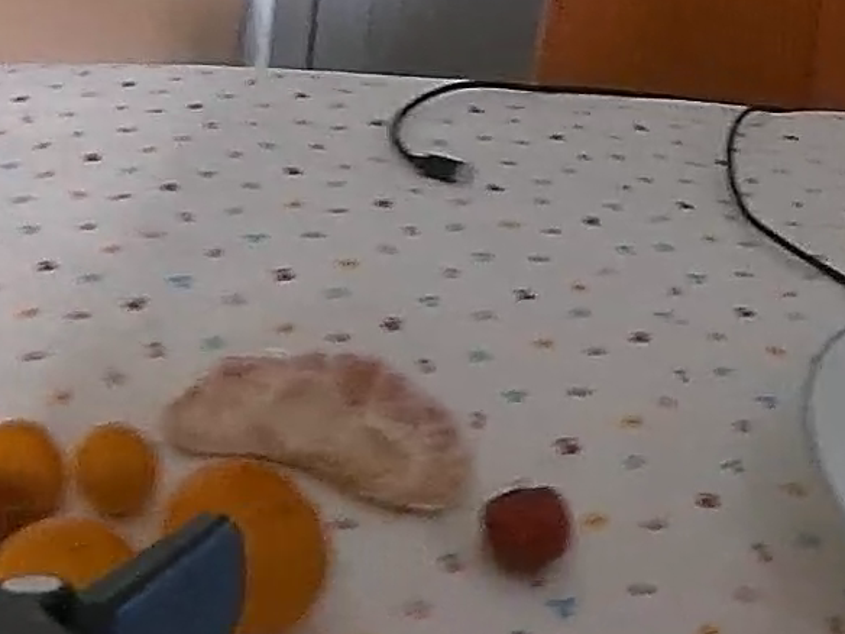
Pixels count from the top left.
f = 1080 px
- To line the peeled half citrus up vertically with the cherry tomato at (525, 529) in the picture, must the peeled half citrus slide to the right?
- Yes.
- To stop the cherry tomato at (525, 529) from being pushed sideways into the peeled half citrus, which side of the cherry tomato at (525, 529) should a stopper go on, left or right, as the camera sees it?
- Left.
